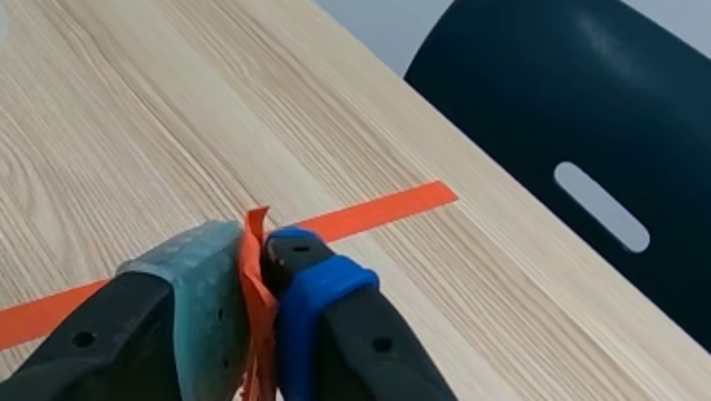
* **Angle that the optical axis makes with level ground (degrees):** 37
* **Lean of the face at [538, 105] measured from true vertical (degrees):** 14
